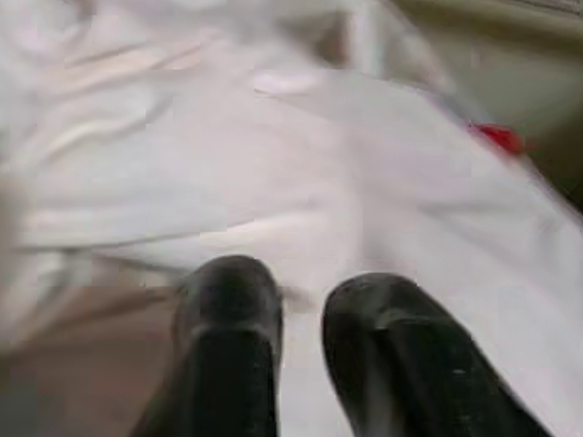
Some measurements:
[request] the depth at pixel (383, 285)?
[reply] 9.3 cm.
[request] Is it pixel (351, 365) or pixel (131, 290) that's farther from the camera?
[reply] Looks like pixel (131, 290).
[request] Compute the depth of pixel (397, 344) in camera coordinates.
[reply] Roughly 7.5 cm.
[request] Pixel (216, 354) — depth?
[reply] It's about 7.0 cm away.
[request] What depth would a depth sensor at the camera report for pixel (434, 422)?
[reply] Its depth is about 6.5 cm.
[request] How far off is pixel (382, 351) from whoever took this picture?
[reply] Looks like 7.7 cm.
